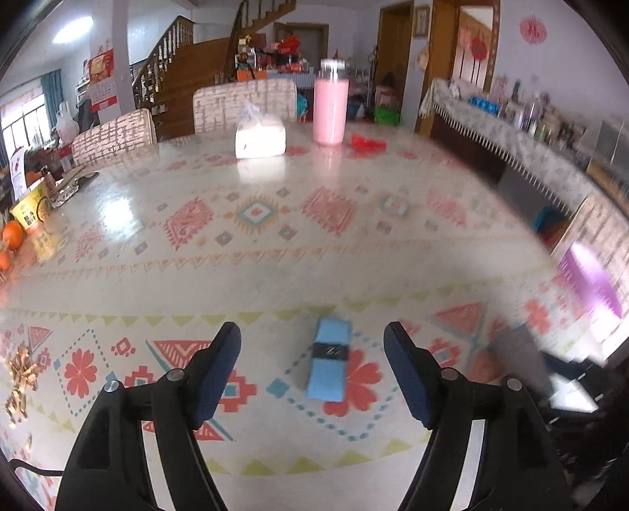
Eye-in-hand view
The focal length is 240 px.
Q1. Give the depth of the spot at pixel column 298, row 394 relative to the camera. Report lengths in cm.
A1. 15.1

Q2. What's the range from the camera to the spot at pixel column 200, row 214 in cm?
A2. 29.2

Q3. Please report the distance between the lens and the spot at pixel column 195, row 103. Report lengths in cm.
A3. 71.8

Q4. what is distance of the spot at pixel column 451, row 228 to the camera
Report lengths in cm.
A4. 29.1

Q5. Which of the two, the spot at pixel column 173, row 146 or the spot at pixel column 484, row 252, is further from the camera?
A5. spot at pixel column 173, row 146

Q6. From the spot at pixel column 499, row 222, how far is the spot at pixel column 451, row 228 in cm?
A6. 13.0

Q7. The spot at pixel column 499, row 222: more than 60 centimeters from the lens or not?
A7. No

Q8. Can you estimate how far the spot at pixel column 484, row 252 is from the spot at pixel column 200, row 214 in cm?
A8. 38.0

